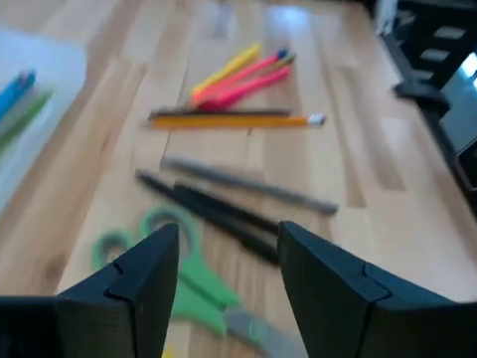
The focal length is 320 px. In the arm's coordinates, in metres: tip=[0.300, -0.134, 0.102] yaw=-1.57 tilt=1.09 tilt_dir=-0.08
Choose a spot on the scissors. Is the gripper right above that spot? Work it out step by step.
Scissors: at (195, 272)
Where the gripper would land: (190, 340)
Gap right in the picture ~ 0.002 m
Gap up in the picture ~ 0.040 m
Picture right, in the arm's axes = (cos(yaw), sin(yaw)) = (cos(-1.57), sin(-1.57)) = (0.001, -1.000)
Picture up, in the arm's axes = (-sin(yaw), cos(yaw)) = (1.000, 0.001)
Move = gap right * picture right + gap up * picture up = 0.002 * (0.001, -1.000) + 0.040 * (1.000, 0.001) = (0.040, -0.002) m
New position = tip + move = (0.300, -0.134) + (0.040, -0.002) = (0.340, -0.136) m
Distance to move = sqrt(0.040**2 + (-0.002)**2) = 0.040 m
Lined up (within 0.02 m)? 0.040 >= 0.02, so no
